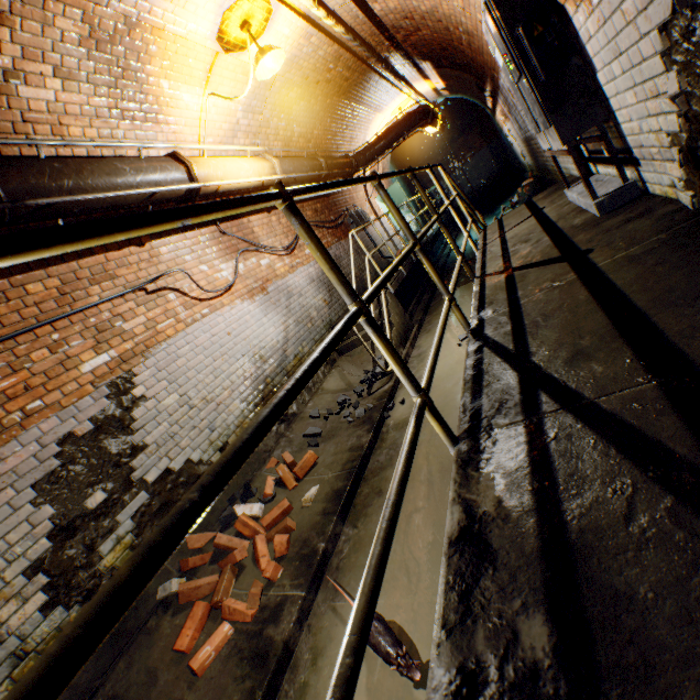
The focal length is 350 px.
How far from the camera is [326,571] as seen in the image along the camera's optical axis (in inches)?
111

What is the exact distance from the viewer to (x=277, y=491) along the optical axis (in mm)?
3905

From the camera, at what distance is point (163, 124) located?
14.1ft

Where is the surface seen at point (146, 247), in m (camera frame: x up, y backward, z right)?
(1.27, -4.34, -2.51)

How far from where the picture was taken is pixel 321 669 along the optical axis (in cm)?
214

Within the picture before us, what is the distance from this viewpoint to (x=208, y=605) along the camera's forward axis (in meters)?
2.83

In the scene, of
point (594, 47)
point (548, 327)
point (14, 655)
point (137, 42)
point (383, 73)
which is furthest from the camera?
point (383, 73)

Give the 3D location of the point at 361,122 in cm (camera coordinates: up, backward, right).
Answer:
(649, -1006, 32)

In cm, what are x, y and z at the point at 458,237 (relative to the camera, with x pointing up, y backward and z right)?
(457, -1429, 439)

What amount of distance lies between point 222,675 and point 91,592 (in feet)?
4.30

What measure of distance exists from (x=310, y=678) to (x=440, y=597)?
71.3 inches

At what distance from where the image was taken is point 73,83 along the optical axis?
3.24m

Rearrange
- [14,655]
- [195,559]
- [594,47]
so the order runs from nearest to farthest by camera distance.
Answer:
[594,47] → [14,655] → [195,559]

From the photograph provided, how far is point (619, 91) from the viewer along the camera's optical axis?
7.17ft

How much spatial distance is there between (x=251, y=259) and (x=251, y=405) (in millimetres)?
2621

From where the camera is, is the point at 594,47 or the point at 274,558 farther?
the point at 274,558

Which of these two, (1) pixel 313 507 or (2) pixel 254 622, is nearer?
(2) pixel 254 622

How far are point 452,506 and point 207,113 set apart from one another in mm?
5580

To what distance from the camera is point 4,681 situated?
2.32 m

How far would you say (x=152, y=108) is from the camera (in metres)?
4.07

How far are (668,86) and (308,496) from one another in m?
3.79

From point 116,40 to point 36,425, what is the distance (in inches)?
142
